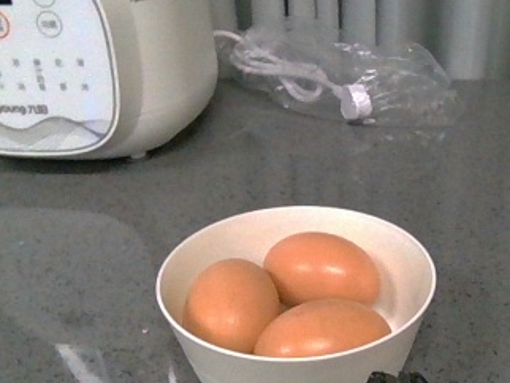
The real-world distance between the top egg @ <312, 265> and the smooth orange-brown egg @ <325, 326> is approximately 54 millimeters.
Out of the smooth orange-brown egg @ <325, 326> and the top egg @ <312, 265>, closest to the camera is the smooth orange-brown egg.
